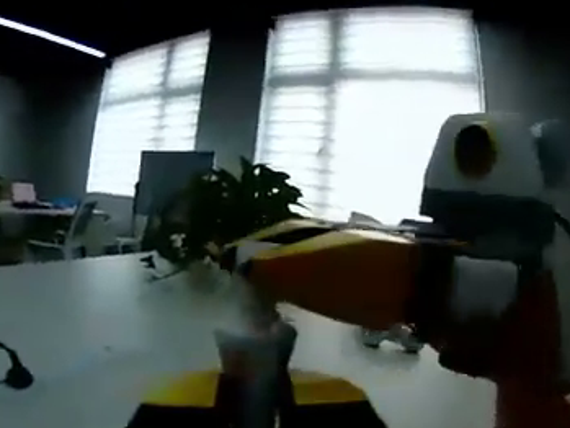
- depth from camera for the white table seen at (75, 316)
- Approximately 541 millimeters.
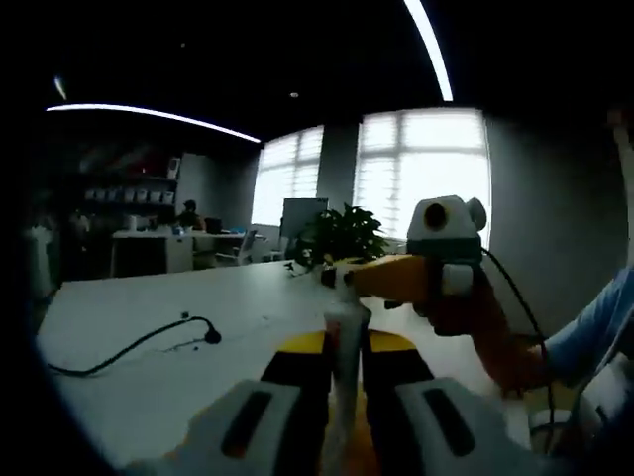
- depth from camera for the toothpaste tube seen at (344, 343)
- Approximately 97 millimeters.
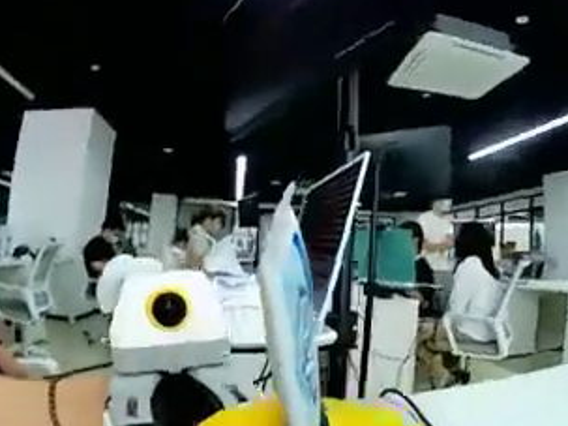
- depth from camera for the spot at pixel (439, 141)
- Approximately 1992 millimeters.
